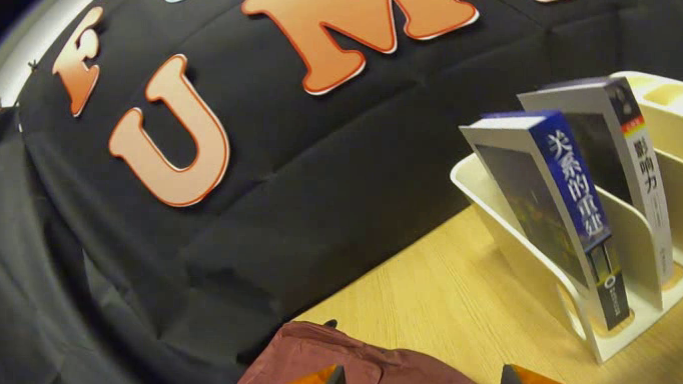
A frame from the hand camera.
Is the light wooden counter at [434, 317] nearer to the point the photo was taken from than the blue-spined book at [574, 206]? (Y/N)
N
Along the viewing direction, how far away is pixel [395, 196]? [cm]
Depth: 65.8 centimeters.
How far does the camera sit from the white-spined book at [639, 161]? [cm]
I'd say 17.5 centimeters.
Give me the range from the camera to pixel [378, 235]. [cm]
That's 68.9 centimeters.
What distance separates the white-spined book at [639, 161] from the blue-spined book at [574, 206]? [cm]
8.7 centimeters
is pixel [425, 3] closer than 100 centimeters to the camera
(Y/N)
Y
